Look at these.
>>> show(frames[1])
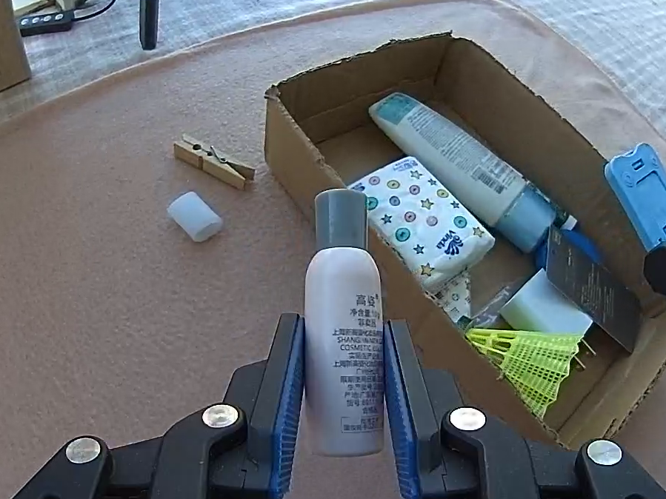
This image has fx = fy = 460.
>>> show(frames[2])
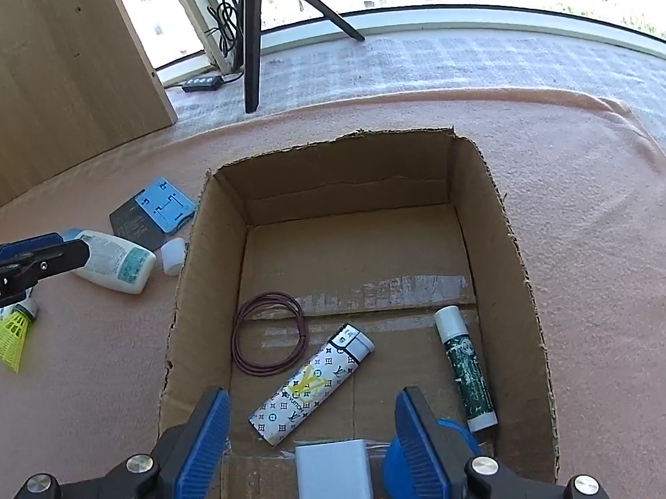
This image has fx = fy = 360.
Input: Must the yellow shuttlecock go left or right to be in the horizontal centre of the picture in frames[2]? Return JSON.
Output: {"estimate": "right"}
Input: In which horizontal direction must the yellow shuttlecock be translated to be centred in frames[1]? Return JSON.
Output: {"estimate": "left"}
